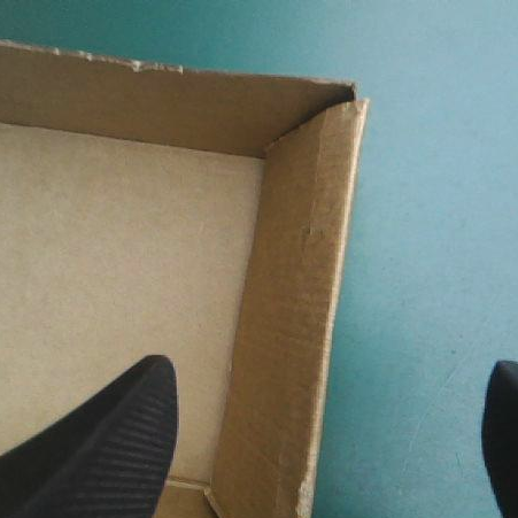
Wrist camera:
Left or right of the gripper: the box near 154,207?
left
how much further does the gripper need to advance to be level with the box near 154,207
approx. 19.1 cm
